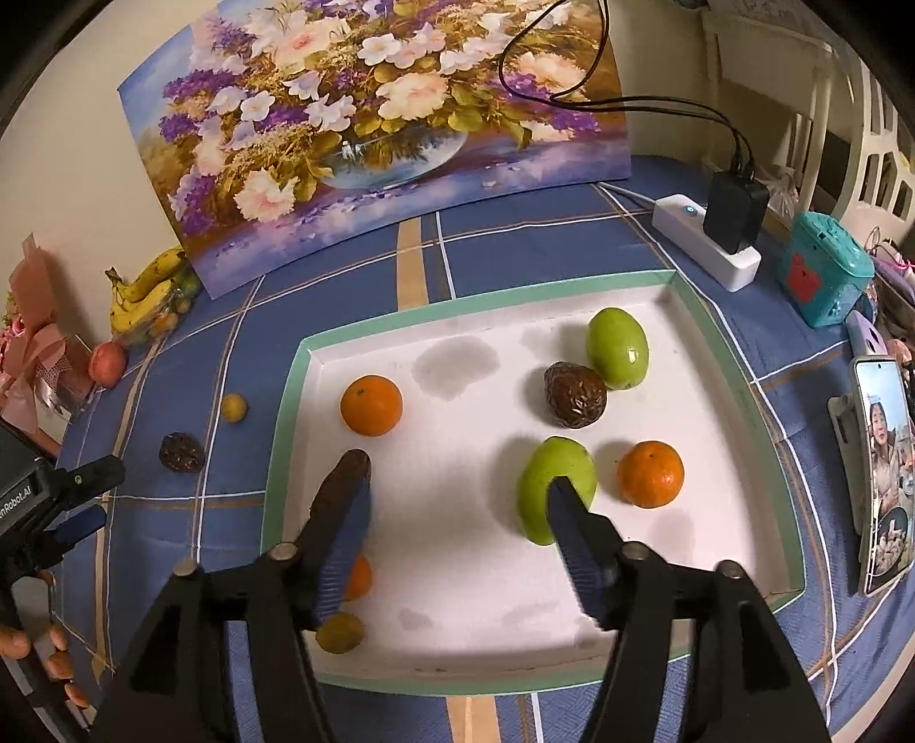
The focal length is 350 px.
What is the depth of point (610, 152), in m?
0.312
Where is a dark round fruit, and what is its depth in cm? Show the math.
Location: (575, 395)
Endpoints: (575, 363), (575, 429)
Span in pixels = 429 − 363 = 66 px
True span ≈ 3.6 cm
Distance from the camera = focal length × true span / span in pixels = 350 × 3.6 / 66 = 19.1 cm
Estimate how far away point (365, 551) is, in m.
0.183
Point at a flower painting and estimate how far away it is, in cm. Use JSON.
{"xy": [372, 126], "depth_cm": 28.5}
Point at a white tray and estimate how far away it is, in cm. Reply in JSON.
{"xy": [286, 400], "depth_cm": 22.2}
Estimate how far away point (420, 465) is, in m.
0.204
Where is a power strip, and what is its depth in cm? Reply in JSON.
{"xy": [709, 252], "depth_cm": 22.7}
